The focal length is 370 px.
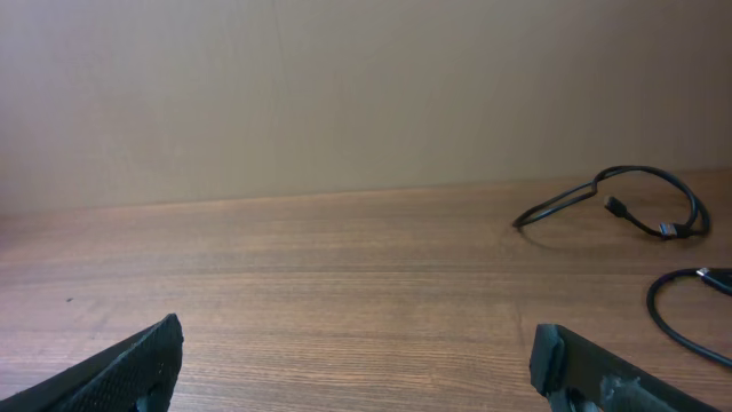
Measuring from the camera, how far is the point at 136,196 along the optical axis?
727 mm

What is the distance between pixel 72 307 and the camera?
450 mm

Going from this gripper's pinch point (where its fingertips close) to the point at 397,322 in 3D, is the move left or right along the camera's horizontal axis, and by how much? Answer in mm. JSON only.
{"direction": "right", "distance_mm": 34}

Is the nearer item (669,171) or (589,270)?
(589,270)

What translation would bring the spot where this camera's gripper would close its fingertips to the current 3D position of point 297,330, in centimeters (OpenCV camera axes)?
(-6.3, 8.8, 26.8)

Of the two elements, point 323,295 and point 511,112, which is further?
point 511,112

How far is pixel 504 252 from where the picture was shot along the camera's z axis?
0.43 meters

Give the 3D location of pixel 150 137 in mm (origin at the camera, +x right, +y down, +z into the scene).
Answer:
(-382, -121, 665)

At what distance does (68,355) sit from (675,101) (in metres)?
0.81

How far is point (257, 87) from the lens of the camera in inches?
23.44

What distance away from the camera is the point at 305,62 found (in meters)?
0.57

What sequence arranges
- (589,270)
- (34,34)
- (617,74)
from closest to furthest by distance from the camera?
1. (589,270)
2. (617,74)
3. (34,34)

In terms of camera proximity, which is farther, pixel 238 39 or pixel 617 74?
pixel 238 39

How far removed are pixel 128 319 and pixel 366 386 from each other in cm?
29.0

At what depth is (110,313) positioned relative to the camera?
42.7cm

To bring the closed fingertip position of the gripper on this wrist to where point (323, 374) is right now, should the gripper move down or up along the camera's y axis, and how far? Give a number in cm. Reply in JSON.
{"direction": "down", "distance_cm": 10.8}

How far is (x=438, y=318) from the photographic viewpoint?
351 millimetres

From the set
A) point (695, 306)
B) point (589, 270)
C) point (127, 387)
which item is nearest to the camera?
point (127, 387)

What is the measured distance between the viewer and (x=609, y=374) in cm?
6.9

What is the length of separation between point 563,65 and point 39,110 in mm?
889

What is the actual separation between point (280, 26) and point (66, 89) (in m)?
0.41

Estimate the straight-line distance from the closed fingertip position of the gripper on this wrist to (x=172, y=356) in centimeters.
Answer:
4.6

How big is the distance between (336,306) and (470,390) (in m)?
0.16

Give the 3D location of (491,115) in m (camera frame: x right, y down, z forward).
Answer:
(0.196, -0.136, 0.561)

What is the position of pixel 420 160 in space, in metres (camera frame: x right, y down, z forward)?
(0.095, -0.072, 0.610)

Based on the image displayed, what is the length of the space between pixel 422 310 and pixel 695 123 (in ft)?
1.62

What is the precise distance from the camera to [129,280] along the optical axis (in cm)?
48.6
